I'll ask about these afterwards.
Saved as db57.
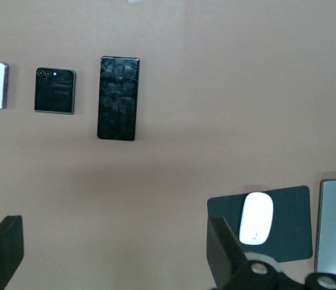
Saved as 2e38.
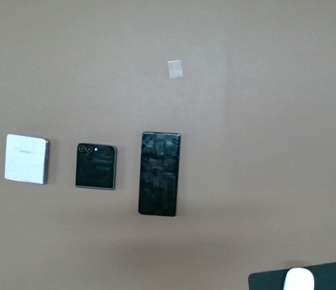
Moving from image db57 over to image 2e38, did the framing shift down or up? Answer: up
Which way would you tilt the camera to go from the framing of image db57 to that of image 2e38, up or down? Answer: up
